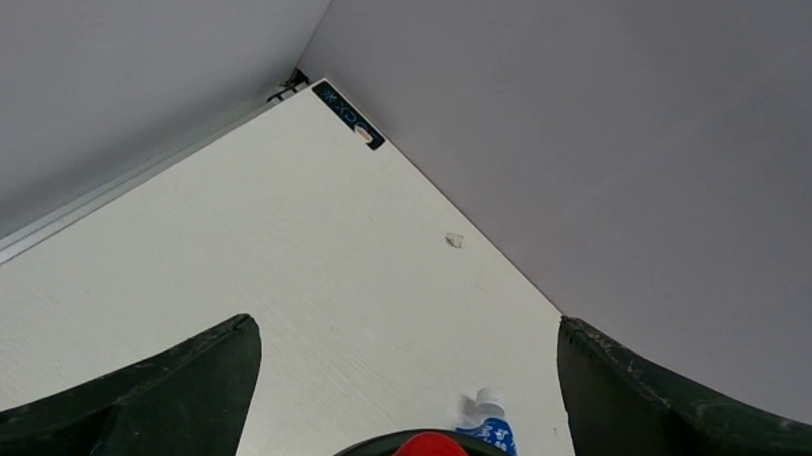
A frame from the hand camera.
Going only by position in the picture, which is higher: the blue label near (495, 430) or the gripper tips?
The gripper tips.

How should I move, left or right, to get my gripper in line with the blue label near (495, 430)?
Right.

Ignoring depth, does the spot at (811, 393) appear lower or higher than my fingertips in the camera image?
Lower.

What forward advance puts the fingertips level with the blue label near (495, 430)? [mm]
About 123 millimetres.

